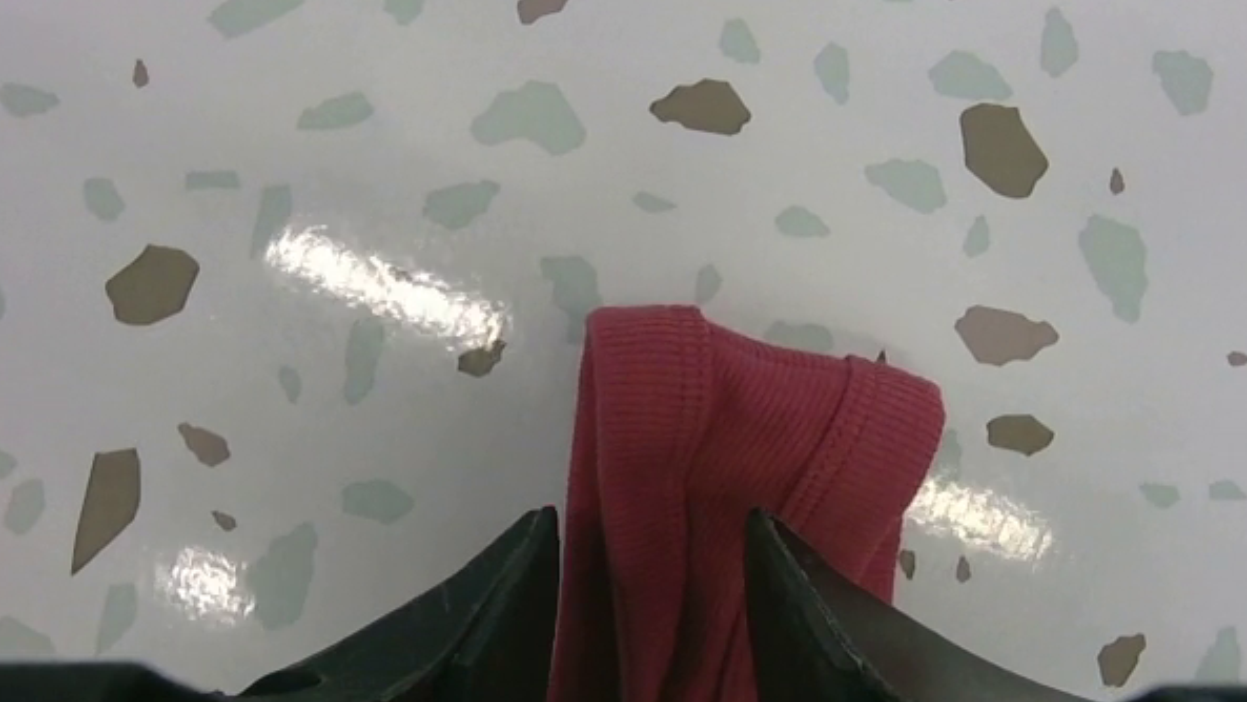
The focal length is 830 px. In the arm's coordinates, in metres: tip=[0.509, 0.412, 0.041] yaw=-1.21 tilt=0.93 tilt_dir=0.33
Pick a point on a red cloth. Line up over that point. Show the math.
Red cloth: at (707, 423)
Where the gripper would land: (648, 530)
Error right in the picture ≈ 0.011 m
Error up in the picture ≈ 0.020 m
Picture right, in the arm's axes = (cos(yaw), sin(yaw)) = (cos(-1.21), sin(-1.21)) = (0.353, -0.936)
Picture up, in the arm's axes = (-sin(yaw), cos(yaw)) = (0.936, 0.353)
Move = error right × picture right + error up × picture up = 0.011 × (0.353, -0.936) + 0.020 × (0.936, 0.353) = (0.023, -0.003) m
Goal = tip + move = (0.509, 0.412) + (0.023, -0.003) = (0.532, 0.409) m
Length of the move = √(0.023² + (-0.003)²) = 0.023 m
Lined up before moving (within 0.02 m)? 0.023 ≥ 0.02, so no
